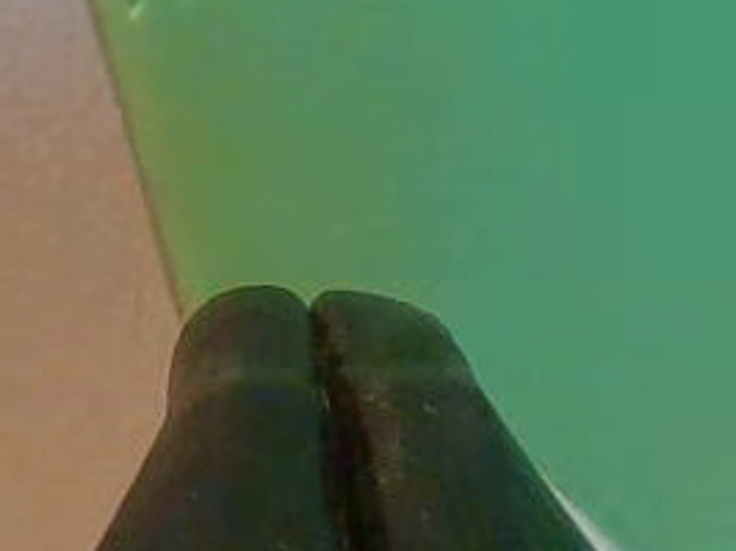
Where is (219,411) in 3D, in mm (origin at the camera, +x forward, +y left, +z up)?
(73, 10, -9)

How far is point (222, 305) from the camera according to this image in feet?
0.327

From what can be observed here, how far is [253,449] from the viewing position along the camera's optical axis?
69mm

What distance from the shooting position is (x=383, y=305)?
0.099 m

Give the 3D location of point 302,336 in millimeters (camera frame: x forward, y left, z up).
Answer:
(93, 5, -5)

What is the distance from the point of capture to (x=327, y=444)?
72 millimetres

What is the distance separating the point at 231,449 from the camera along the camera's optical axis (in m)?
0.069

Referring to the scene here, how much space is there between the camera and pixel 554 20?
0.115 meters

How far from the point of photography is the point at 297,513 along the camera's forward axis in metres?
0.065

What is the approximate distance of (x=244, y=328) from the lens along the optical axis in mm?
90

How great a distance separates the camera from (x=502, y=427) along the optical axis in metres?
0.077
